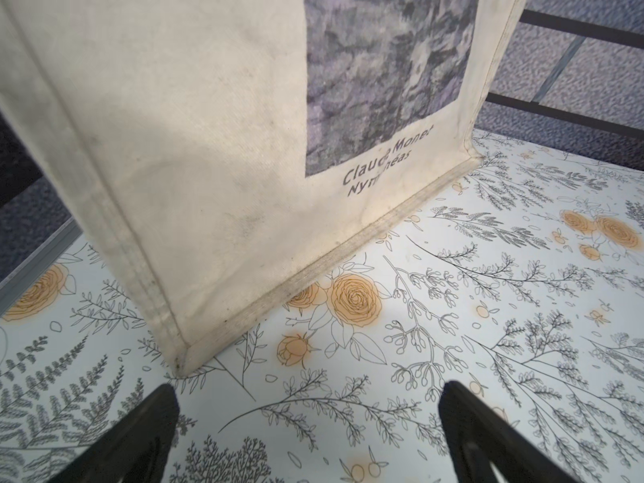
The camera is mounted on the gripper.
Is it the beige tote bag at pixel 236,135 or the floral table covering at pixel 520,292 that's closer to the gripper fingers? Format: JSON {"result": "beige tote bag"}
